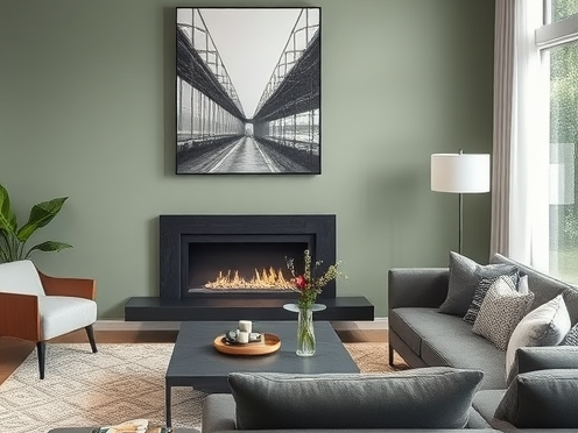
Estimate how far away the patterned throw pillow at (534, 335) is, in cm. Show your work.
Endpoints: (560, 295), (508, 381)
Real size ≈ 39.7 cm
Size in pixels = √((560 − 508)² + (381 − 295)²) = 100 px
Focal length ≈ 820 px
Depth = focal length × real size / size in pixels = 820 × 39.7 / 100 = 325.5 cm
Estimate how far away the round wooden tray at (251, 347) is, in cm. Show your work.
Endpoints: (213, 346), (281, 344)
Real size ≈ 33.2 cm
Size in pixels = √((281 − 213)² + (346 − 344)²) = 68 px
Depth = focal length × real size / size in pixels = 820 × 33.2 / 68 = 400.4 cm
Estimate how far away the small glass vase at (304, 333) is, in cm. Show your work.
Endpoints: (306, 309), (305, 357)
Real size ≈ 23.4 cm
Size in pixels = √((306 − 305)² + (357 − 309)²) = 48 px
Depth = focal length × real size / size in pixels = 820 × 23.4 / 48 = 399.8 cm
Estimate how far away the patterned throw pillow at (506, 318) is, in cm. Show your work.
Endpoints: (526, 288), (491, 343)
Real size ≈ 31.9 cm
Size in pixels = √((526 − 491)² + (343 − 288)²) = 65 px
Depth = focal length × real size / size in pixels = 820 × 31.9 / 65 = 402.4 cm
